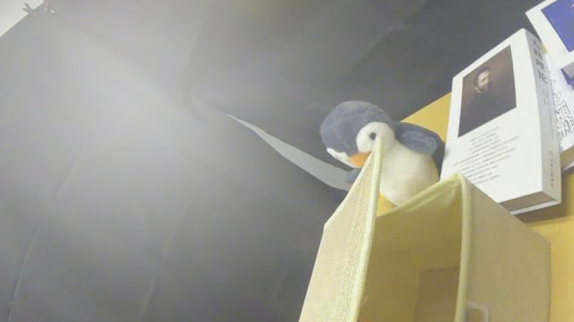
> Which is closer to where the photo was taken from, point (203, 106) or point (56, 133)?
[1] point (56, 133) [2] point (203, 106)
[1] point (56, 133)
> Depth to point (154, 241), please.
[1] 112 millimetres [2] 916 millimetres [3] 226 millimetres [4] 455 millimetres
[2] 916 millimetres
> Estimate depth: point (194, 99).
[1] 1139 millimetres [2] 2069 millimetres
[1] 1139 millimetres
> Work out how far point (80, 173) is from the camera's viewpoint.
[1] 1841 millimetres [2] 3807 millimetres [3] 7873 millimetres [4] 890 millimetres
[4] 890 millimetres
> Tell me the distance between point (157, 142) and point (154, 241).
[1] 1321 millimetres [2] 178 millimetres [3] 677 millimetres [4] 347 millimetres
[4] 347 millimetres
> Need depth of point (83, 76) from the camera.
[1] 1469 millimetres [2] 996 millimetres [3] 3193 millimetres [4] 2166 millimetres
[2] 996 millimetres
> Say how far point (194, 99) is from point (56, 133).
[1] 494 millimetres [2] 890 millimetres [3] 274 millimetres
[1] 494 millimetres
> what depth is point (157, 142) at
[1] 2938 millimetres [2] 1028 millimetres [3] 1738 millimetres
[2] 1028 millimetres
